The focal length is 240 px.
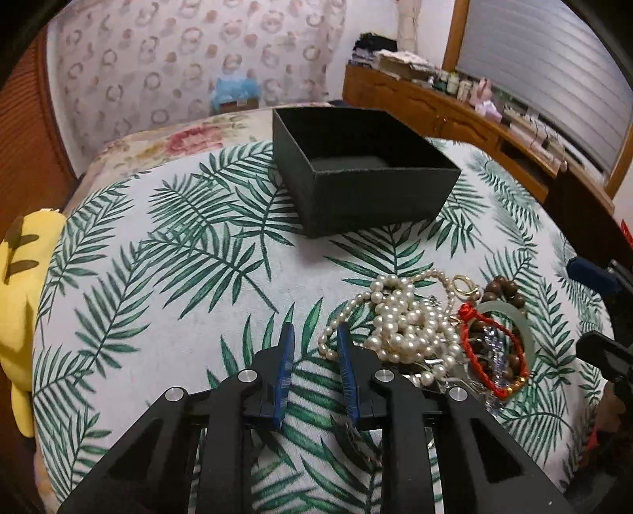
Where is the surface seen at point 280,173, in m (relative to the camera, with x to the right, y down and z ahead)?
(-0.034, -0.090, 0.216)

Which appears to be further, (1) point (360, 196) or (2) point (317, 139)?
(2) point (317, 139)

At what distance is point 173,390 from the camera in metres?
0.064

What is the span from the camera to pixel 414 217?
192mm

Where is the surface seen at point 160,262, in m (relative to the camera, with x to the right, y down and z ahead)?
(-0.112, -0.005, 0.151)

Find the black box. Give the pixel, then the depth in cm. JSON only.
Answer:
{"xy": [356, 178], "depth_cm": 13.8}

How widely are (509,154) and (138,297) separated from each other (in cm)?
152.6

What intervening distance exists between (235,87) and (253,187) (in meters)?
1.857

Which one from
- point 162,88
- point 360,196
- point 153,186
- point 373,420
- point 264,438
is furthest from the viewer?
point 162,88

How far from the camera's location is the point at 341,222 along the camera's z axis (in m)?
0.169

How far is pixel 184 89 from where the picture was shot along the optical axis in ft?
4.093

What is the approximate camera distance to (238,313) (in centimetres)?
13.6

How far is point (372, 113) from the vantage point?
0.220 m

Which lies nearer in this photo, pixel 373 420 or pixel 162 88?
pixel 373 420

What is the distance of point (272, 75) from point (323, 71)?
1.467 feet

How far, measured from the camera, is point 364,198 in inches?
6.10

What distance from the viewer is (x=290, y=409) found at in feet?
0.354

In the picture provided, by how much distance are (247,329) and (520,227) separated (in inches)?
12.85
